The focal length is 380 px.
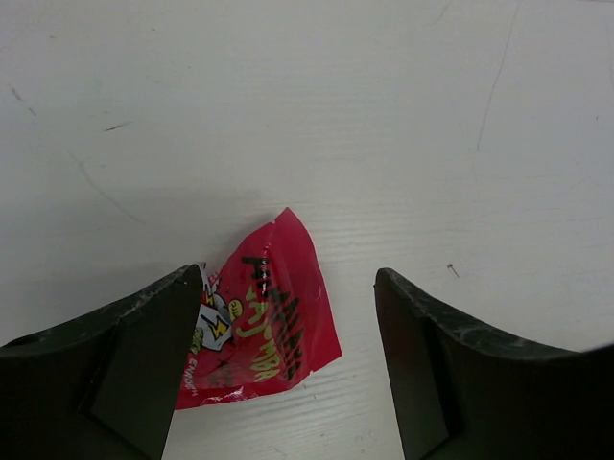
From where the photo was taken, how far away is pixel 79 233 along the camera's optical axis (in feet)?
0.575

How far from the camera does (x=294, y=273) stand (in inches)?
6.68

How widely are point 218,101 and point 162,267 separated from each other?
8.9 centimetres

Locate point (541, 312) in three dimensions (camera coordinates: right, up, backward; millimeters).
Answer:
(151, -50, -233)

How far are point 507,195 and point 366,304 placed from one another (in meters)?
0.114

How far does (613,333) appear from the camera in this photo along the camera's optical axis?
0.805 feet

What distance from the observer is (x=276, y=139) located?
19.9cm

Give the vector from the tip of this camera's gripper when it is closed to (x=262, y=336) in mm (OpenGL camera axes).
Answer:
(-10, -26, -7)

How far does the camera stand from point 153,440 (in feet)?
0.348

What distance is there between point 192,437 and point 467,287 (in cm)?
17.1

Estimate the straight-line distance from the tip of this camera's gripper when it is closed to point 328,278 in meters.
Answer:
0.057

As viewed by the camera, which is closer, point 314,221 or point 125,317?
point 125,317

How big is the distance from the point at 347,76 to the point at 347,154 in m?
0.045

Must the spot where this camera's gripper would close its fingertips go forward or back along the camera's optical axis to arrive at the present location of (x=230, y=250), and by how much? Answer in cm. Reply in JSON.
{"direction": "forward", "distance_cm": 4.2}

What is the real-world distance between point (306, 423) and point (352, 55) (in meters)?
0.202

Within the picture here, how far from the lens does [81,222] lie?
0.576 feet

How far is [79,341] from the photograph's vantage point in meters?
0.075

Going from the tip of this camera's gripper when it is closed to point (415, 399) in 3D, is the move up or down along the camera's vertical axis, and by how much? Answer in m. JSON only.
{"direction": "down", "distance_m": 0.026}

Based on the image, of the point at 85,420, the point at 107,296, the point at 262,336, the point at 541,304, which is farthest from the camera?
the point at 541,304

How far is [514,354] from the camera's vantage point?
0.065 m

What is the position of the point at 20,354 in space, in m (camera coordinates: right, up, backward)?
(-0.047, -0.020, -0.062)

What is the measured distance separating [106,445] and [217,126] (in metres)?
0.150

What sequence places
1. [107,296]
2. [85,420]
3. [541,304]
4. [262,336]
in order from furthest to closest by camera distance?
1. [541,304]
2. [107,296]
3. [262,336]
4. [85,420]

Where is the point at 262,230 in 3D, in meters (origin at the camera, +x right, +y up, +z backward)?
(-0.016, 0.001, -0.167)

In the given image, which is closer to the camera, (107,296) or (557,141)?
(107,296)

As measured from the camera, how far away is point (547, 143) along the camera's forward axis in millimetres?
239

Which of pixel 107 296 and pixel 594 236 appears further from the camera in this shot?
pixel 594 236
